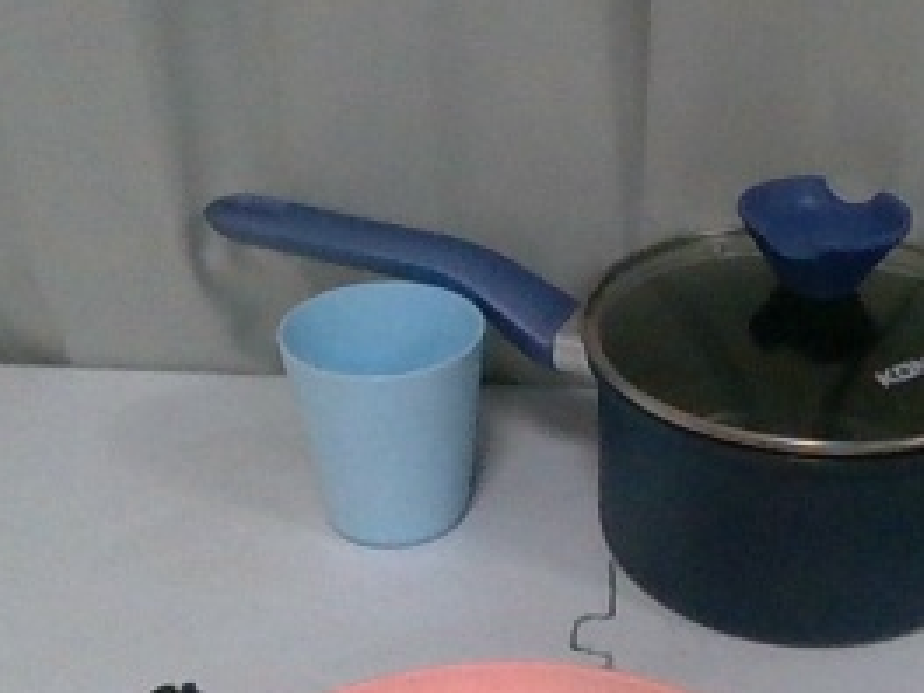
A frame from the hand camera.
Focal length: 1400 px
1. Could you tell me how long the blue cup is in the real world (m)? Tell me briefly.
The estimated length of the blue cup is 0.104 metres.
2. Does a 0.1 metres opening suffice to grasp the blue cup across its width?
Yes.
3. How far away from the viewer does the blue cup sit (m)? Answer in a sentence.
The image puts the blue cup at a depth of 0.497 metres.
